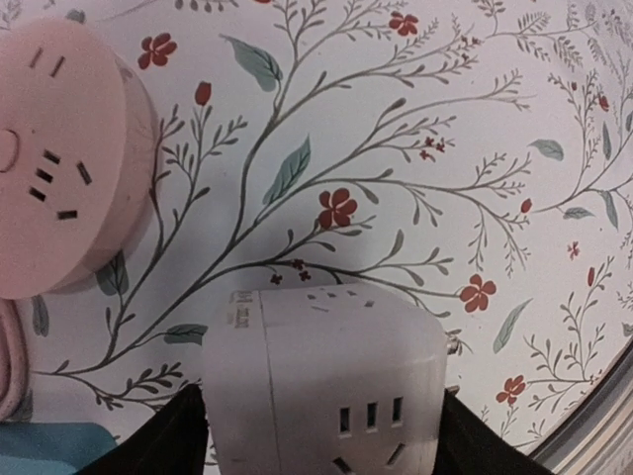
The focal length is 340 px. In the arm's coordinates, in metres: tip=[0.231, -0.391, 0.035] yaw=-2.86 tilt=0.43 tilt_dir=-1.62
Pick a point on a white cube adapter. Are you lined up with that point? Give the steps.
White cube adapter: pixel (323, 376)
Going straight down, the gripper lands at: (314, 407)
Offset right in the picture ≈ -0.002 m
Offset up in the picture ≈ 0.023 m
Picture right, in the arm's axes = (cos(yaw), sin(yaw)) = (cos(-2.86), sin(-2.86)) = (-0.961, -0.278)
Picture up, in the arm's axes = (-sin(yaw), cos(yaw)) = (0.278, -0.961)
Move = offset right × picture right + offset up × picture up = -0.002 × (-0.961, -0.278) + 0.023 × (0.278, -0.961) = (0.008, -0.022) m
Goal = tip + move = (0.231, -0.391) + (0.008, -0.022) = (0.239, -0.413) m
Length of the move = √(0.008² + (-0.022)²) = 0.023 m
Lined up (within 0.02 m)? 0.023 ≥ 0.02, so no
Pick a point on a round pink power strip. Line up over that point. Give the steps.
Round pink power strip: pixel (77, 131)
Going straight down, the gripper lands at: (314, 407)
Offset right in the picture ≈ -0.073 m
Offset up in the picture ≈ 0.083 m
Picture right, in the arm's axes = (cos(yaw), sin(yaw)) = (cos(-2.86), sin(-2.86)) = (-0.961, -0.278)
Picture up, in the arm's axes = (-sin(yaw), cos(yaw)) = (0.278, -0.961)
Move = offset right × picture right + offset up × picture up = -0.073 × (-0.961, -0.278) + 0.083 × (0.278, -0.961) = (0.093, -0.059) m
Goal = tip + move = (0.231, -0.391) + (0.093, -0.059) = (0.324, -0.450) m
Length of the move = √(0.093² + (-0.059)²) = 0.110 m
Lined up before the move (within 0.02 m)? 0.110 ≥ 0.02, so no
